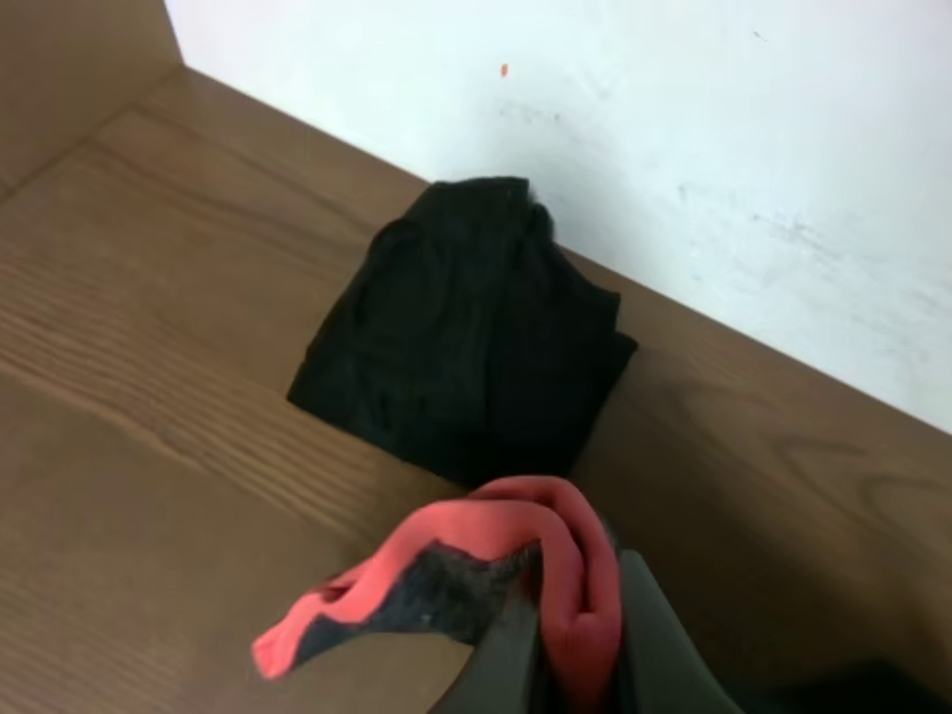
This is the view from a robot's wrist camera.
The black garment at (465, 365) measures 23 cm across.
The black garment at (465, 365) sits 49 cm from the camera.
